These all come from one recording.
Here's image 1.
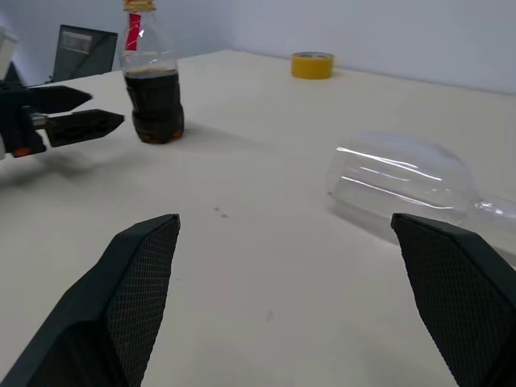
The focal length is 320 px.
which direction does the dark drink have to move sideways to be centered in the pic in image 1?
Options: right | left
right
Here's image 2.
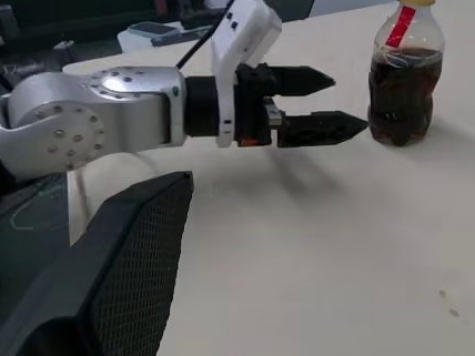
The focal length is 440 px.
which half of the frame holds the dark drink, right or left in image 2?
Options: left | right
right
